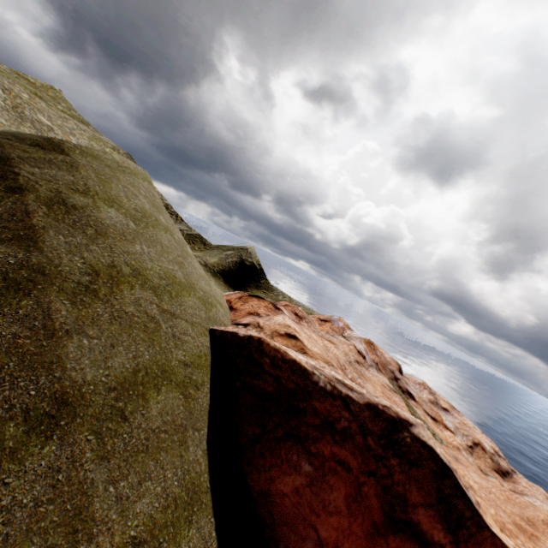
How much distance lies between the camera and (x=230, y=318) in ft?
51.7

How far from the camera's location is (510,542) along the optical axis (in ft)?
34.0

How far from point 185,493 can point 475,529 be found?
34.2ft

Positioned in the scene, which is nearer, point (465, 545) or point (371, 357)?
point (465, 545)

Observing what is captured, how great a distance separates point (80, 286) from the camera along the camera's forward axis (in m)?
8.41

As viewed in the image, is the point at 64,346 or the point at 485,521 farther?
the point at 485,521

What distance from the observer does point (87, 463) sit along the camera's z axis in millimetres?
6582

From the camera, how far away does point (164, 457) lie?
812 centimetres

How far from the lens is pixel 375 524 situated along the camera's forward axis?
398 inches

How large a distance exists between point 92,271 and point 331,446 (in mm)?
10924

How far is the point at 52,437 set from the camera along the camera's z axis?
20.7 ft

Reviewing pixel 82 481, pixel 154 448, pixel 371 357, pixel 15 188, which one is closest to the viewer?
pixel 82 481

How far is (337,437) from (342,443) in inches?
11.5

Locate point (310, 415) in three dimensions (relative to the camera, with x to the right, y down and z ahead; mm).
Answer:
(1517, 5907, 11422)

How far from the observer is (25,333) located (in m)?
6.85

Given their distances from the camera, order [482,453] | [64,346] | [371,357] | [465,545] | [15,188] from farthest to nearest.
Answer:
[482,453] → [371,357] → [465,545] → [15,188] → [64,346]

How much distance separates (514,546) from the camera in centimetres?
1033

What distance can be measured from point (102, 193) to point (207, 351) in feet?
25.7

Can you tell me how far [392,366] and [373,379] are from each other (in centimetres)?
937

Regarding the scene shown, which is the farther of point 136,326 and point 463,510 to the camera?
point 463,510

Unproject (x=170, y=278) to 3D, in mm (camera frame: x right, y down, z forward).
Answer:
(-4457, 203, 11836)

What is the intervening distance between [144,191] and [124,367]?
9.31 meters

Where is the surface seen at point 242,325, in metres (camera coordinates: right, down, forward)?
(-1.62, 2.69, 14.24)
